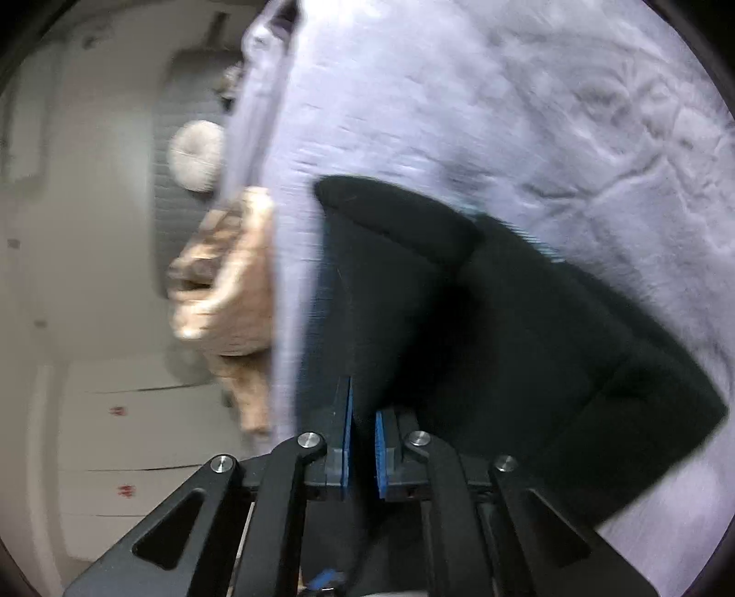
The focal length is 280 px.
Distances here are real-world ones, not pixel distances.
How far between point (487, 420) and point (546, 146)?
0.116 meters

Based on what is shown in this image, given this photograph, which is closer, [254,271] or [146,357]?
[254,271]

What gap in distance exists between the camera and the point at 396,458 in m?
0.079

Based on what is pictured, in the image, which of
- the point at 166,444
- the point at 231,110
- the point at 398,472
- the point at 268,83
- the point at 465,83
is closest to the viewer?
the point at 398,472

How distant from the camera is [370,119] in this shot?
0.153m

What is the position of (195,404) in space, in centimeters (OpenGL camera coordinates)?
(-142.0, -76.8, -203.4)

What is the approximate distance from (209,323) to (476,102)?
15.17 inches

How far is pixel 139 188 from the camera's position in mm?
1155

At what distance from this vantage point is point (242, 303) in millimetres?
368

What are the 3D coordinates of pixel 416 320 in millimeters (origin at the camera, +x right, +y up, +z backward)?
(22, -3, -116)

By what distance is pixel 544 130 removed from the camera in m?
0.073

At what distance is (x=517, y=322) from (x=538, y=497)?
0.069 metres

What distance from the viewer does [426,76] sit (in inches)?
4.35

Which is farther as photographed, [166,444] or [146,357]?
[146,357]

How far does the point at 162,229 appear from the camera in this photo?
53.40 inches

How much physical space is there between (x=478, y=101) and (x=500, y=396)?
0.431 ft

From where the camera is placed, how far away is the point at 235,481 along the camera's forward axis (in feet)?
0.207

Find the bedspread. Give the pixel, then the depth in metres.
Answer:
(551, 115), 0.067 metres
